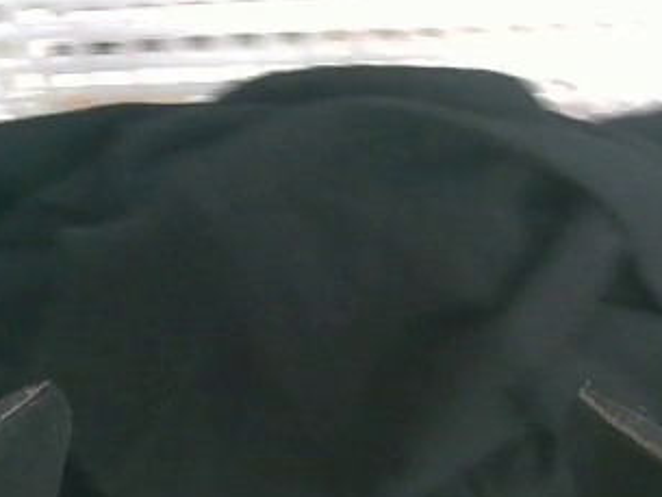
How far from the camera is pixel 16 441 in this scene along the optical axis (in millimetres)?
125

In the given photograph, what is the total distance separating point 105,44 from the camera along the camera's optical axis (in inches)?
7.75

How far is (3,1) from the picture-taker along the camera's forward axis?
0.170 m

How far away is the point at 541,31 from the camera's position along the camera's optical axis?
0.213 m

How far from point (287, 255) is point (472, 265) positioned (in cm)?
4.3

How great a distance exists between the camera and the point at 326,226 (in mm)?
196

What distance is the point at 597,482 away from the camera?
0.435ft

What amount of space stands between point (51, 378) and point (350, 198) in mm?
83

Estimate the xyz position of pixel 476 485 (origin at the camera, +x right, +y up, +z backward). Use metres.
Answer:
(0.041, -0.067, -0.236)

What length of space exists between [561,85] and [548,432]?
0.313 feet

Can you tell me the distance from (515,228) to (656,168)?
3.7 centimetres

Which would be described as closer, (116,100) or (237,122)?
(237,122)

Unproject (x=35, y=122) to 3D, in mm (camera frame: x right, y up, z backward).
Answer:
(-71, 30, -206)

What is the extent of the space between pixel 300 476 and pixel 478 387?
4.8 centimetres

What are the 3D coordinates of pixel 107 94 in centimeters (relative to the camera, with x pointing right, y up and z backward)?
(-5.6, 3.8, -21.5)

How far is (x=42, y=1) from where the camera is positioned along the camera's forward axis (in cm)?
17.1

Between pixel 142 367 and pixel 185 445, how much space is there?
0.070 feet

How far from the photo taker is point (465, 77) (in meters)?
0.204

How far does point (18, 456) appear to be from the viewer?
0.414 ft

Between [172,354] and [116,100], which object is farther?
[116,100]
